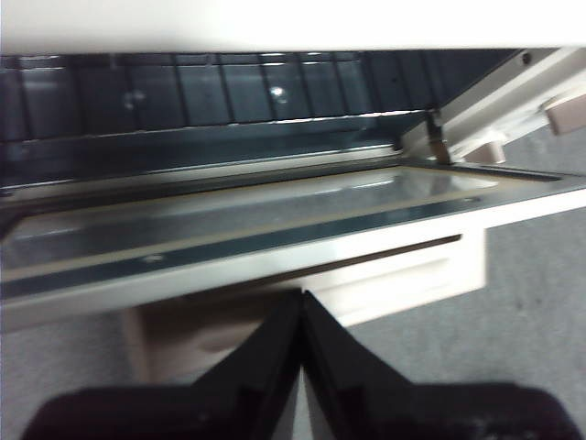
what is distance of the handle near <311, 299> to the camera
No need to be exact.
0.12 m
